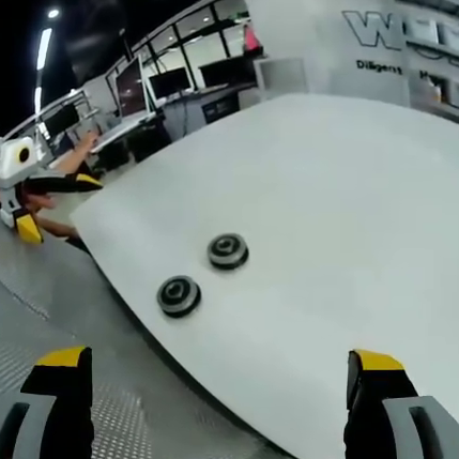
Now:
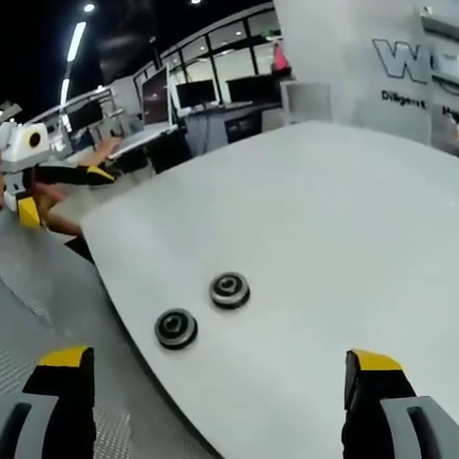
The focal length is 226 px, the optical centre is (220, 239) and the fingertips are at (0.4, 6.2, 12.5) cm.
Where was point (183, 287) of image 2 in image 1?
[180, 256]
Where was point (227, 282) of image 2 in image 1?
[224, 243]
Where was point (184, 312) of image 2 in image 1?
[185, 278]
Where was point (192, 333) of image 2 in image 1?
[196, 298]
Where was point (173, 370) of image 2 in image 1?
[180, 339]
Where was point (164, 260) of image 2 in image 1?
[158, 235]
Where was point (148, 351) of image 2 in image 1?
[151, 322]
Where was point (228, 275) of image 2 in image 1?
[225, 236]
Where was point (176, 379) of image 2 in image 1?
[184, 348]
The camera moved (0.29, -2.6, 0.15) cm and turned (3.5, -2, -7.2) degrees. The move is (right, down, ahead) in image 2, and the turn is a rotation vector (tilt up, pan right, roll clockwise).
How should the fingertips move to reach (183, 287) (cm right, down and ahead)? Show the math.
Match in image 1: (180, 256)
Lens distortion: small
Without the rotation = (180, 256) rotated by (-3.5, 2, 7.2) degrees = (185, 265)
Parallax in y = 265 − 287 = -22 px
Pixels from centre = 265 − 239 = 26 px
Depth = (focal length × move down − pixels from centre × move ahead) ÷ parallax = (226 × (-2.6) − 26 × 0.15) ÷ (-22) = (-587.6 − 3.9) ÷ (-22) = -591.5 ÷ (-22) = 26.9 cm
Right of the camera = (x − centre x) × depth ÷ focal length = (183 − 220) × 26.9 ÷ 226 = -4.4 cm
Down from the camera = (y − centre y) × depth ÷ focal length = (287 − 239) × 26.9 ÷ 226 = 5.7 cm
Offset = (right, down, depth) − fingertips = (-4.4, 5.7, 26.9) − (0.4, 6.2, 12.5) = (-4.8, -0.5, 14.4) cm
If I closed now, would that point be between the fingertips? no
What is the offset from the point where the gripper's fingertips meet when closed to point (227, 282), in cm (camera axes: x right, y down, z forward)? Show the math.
Match in image 1: (224, 243)
Lens distortion: small
Without the rotation = (224, 243) rotated by (-3.5, 2, 7.2) degrees = (231, 258)
Parallax in y = 258 − 282 = -24 px
Pixels from centre = 258 − 239 = 19 px
Depth = (focal length × move down − pixels from centre × move ahead) ÷ parallax = (226 × (-2.6) − 19 × 0.15) ÷ (-24) = (-587.6 − 2.85) ÷ (-24) = -590.45 ÷ (-24) = 24.6 cm
Right of the camera = (x − centre x) × depth ÷ focal length = (227 − 220) × 24.6 ÷ 226 = 0.8 cm
Down from the camera = (y − centre y) × depth ÷ focal length = (282 − 239) × 24.6 ÷ 226 = 4.7 cm
Offset = (right, down, depth) − fingertips = (0.8, 4.7, 24.6) − (0.4, 6.2, 12.5) = (0.4, -1.5, 12.1) cm
If I closed now, would that point be between the fingertips? no
